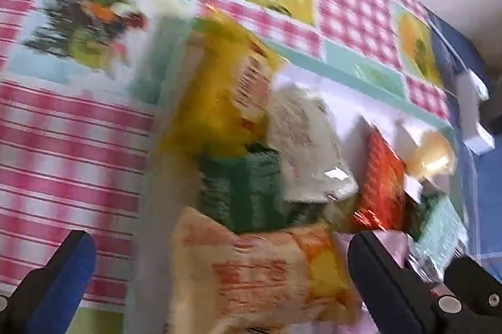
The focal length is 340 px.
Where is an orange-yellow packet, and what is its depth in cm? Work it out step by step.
Pixel: (219, 117)
Opposite edges: (191, 79), (266, 103)
Size in pixels = √((266 - 191)² + (103 - 79)²) = 79 px
Real size ≈ 4.6 cm
Depth = focal length · real size / size in pixels = 340 · 4.6 / 79 = 19.8 cm
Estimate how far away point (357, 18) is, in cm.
33.9
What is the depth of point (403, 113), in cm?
29.2
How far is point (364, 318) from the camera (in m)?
0.169
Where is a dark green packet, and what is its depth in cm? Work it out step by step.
Pixel: (241, 190)
Opposite edges: (200, 193), (281, 185)
Size in pixels = √((281 - 200)² + (193 - 185)²) = 81 px
Real size ≈ 4.4 cm
Depth = focal length · real size / size in pixels = 340 · 4.4 / 81 = 18.5 cm
